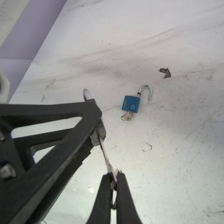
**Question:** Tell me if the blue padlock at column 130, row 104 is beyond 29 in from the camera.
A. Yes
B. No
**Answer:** B

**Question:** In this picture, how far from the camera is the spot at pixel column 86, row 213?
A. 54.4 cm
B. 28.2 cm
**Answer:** B

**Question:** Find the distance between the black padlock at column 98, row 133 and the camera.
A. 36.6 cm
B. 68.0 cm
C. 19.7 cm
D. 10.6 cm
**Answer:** D

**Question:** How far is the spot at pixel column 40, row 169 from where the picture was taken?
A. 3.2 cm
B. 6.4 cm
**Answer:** B

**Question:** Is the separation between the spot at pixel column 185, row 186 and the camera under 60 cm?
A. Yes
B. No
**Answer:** A

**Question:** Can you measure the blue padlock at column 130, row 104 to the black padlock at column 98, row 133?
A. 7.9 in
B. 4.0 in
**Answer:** A

